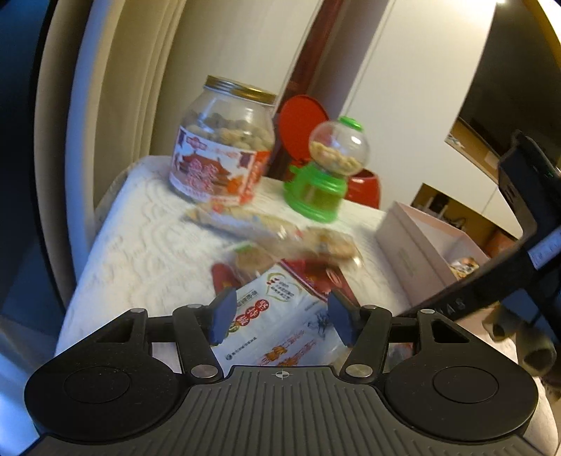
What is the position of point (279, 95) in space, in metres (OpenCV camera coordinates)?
(-0.007, -0.333, 0.578)

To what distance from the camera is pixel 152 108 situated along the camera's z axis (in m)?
0.38

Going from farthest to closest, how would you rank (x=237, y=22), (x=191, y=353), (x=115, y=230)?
(x=237, y=22) → (x=115, y=230) → (x=191, y=353)

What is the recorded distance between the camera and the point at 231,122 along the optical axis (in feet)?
0.84

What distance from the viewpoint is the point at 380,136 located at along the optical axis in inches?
30.20

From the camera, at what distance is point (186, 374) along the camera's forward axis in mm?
59

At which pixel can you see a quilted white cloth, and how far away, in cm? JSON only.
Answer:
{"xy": [140, 246], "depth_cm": 19.8}

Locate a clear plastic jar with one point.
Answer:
(224,140)

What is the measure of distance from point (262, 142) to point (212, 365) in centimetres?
25.8

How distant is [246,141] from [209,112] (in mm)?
52

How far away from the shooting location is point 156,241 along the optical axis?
0.693ft

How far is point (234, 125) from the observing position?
25.7 cm

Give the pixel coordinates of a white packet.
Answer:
(277,316)

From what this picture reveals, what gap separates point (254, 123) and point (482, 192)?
1269 mm

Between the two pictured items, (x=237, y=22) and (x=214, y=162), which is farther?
(x=237, y=22)

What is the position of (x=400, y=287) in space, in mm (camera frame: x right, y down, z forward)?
(146, 68, 297)

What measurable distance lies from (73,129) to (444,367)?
42.9 cm

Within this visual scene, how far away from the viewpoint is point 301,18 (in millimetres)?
442

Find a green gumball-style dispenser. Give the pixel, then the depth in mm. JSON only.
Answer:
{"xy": [326, 168], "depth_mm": 341}

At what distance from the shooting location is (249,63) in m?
0.47

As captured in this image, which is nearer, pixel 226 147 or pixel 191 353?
pixel 191 353
